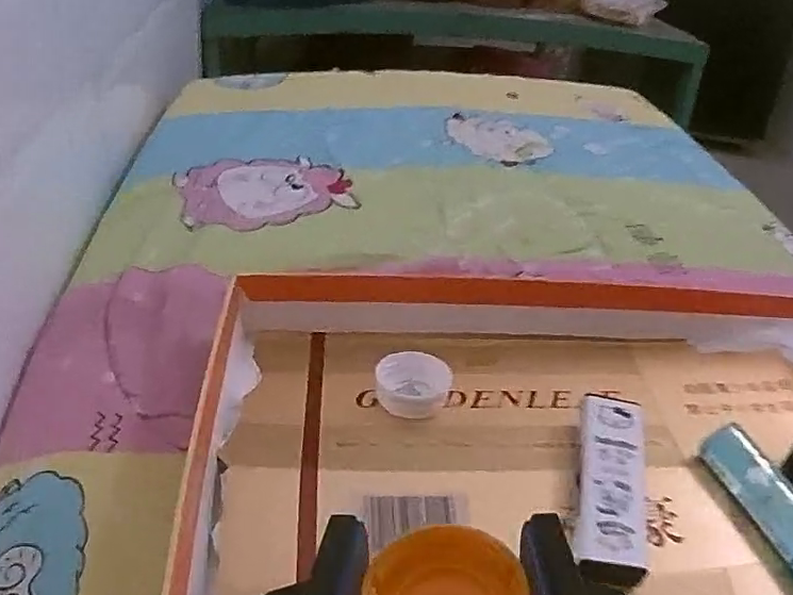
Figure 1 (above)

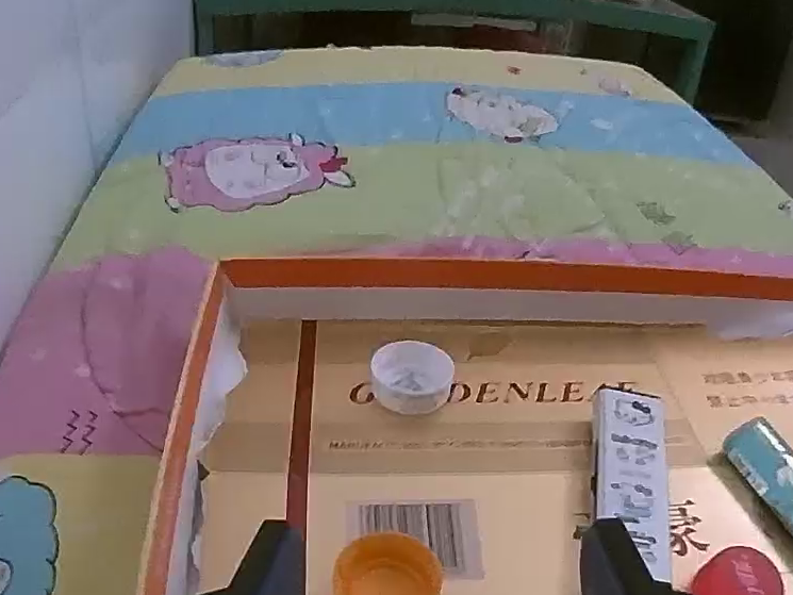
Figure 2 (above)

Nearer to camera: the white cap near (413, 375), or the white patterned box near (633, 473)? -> The white patterned box
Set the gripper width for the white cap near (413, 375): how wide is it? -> ~31 mm
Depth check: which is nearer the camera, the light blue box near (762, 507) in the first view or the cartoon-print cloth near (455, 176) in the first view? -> The light blue box
